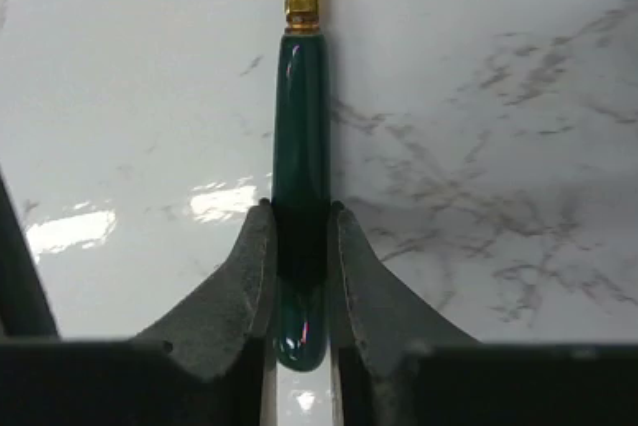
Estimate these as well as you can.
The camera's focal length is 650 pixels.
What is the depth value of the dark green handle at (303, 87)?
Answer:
0.139 meters
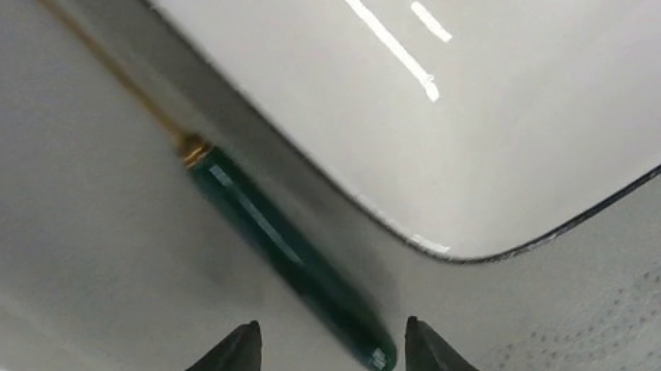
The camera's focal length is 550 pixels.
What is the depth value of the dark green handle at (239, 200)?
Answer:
0.137 meters
